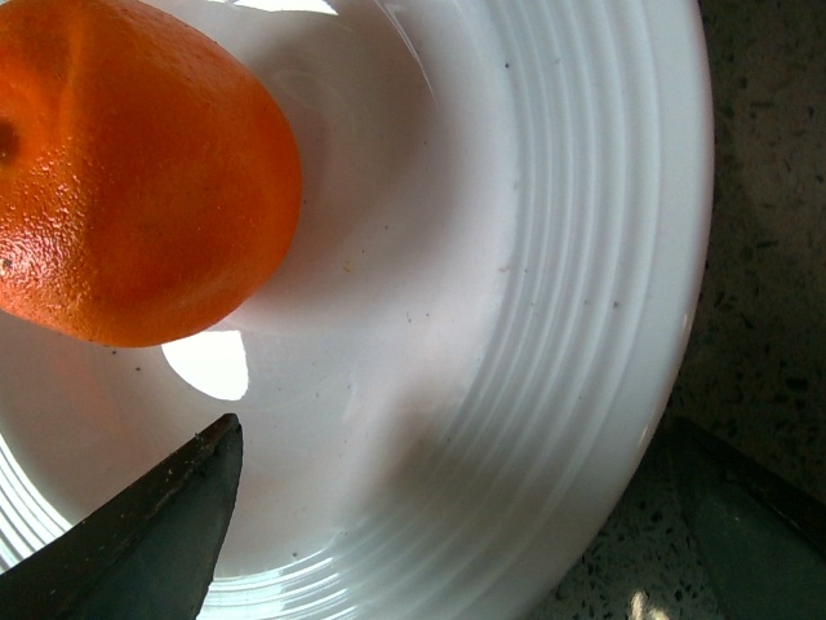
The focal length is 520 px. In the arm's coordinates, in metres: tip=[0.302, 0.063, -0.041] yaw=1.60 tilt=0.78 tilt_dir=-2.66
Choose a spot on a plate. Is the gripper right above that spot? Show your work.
Plate: pixel (448, 373)
Spot straight below the gripper: (453, 431)
Offset right in the picture ~ 0.001 m
Offset up in the picture ~ 0.011 m
Picture right, in the arm's axes = (cos(yaw), sin(yaw)) = (cos(1.60), sin(1.60)) = (-0.029, 1.000)
Picture up, in the arm's axes = (-sin(yaw), cos(yaw)) = (-1.000, -0.029)
Move = offset right * picture right + offset up * picture up = 0.001 * (-0.029, 1.000) + 0.011 * (-1.000, -0.029) = (-0.011, 0.001) m
Target = tip + move = (0.302, 0.063) + (-0.011, 0.001) = (0.291, 0.064) m
Distance to move = sqrt((-0.011)**2 + 0.001**2) = 0.011 m
Lined up (within 0.02 m)? 0.011 < 0.02, so yes
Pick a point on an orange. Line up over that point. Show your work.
Orange: pixel (150, 173)
Spot straight below the gripper: (453, 431)
Offset right in the picture ~ -0.042 m
Offset up in the picture ~ 0.044 m
Picture right, in the arm's axes = (cos(yaw), sin(yaw)) = (cos(1.60), sin(1.60)) = (-0.029, 1.000)
Picture up, in the arm's axes = (-sin(yaw), cos(yaw)) = (-1.000, -0.029)
Move = offset right * picture right + offset up * picture up = -0.042 * (-0.029, 1.000) + 0.044 * (-1.000, -0.029) = (-0.043, -0.043) m
Target = tip + move = (0.302, 0.063) + (-0.043, -0.043) = (0.259, 0.020) m
Distance to move = sqrt((-0.043)**2 + (-0.043)**2) = 0.061 m
Already lined up (within 0.02 m)? 0.061 >= 0.02, so no
